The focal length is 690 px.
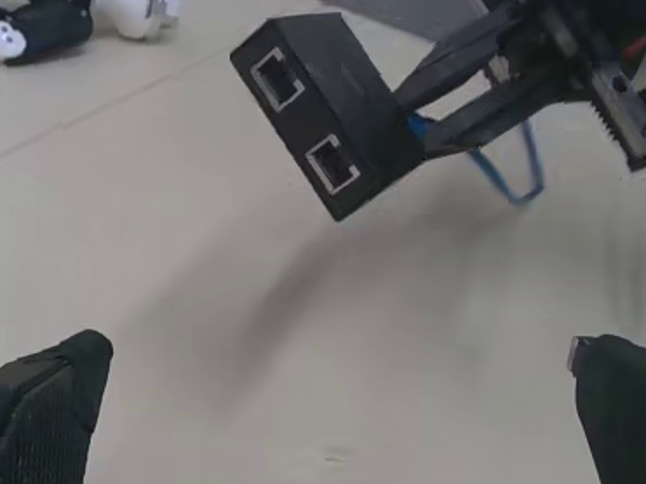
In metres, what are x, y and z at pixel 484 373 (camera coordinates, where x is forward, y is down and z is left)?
(0.301, 0.058, -0.071)

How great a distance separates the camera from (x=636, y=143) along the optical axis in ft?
0.763

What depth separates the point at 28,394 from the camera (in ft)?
0.240

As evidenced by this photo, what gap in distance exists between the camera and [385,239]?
368 mm

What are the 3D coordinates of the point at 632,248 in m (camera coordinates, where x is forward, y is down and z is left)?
(0.427, 0.004, -0.187)

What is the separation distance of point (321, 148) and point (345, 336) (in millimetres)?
107

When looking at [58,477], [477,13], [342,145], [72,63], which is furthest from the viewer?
[72,63]

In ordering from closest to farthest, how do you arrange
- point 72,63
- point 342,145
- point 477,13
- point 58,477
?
point 58,477, point 342,145, point 477,13, point 72,63

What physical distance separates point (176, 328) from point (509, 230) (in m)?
0.215

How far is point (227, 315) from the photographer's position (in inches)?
11.47

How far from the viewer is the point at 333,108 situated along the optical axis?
0.703 ft

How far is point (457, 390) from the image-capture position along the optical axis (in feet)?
0.946

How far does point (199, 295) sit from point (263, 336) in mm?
36

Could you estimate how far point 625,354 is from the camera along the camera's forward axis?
0.091 m

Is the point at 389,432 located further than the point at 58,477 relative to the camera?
Yes

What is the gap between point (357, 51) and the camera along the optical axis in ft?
0.821

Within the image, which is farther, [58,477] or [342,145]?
[342,145]

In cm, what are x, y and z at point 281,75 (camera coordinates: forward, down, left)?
(21.6, -5.1, 1.3)

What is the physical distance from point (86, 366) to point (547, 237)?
1.181 feet

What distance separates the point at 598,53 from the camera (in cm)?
23.0

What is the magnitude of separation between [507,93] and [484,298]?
0.136 m

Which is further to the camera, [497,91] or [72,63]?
[72,63]

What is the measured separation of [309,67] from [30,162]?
0.199m
